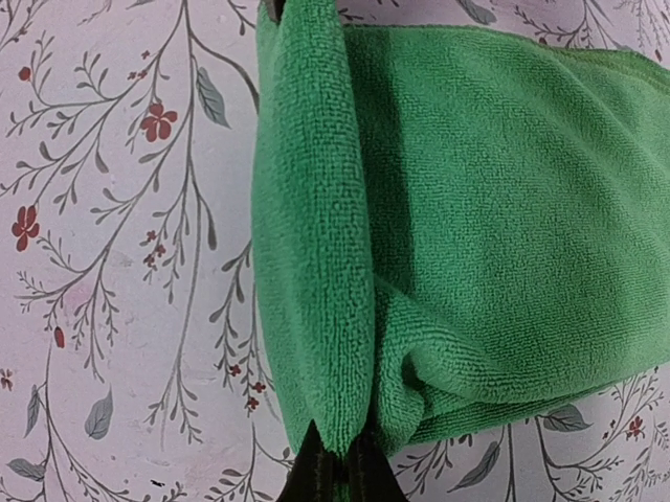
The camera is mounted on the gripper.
please estimate depth for the green towel located at (492, 208)
Answer: 10.9 cm
How far back from the lens is pixel (90, 100)?
Answer: 11.4 cm
What's the depth of pixel (548, 366) in this frame?
Answer: 9.6 cm
distance the green towel located at (492, 208) and pixel (307, 423)
Answer: 8.7 cm
Say the depth of pixel (458, 428).
Answer: 10.8 cm
Give me the depth of pixel (590, 341).
Answer: 9.9 cm
What's the distance to pixel (550, 150) from the camera position?
Answer: 11.0 cm
What distance is pixel (307, 423) from the camera at?
Answer: 9.0 cm
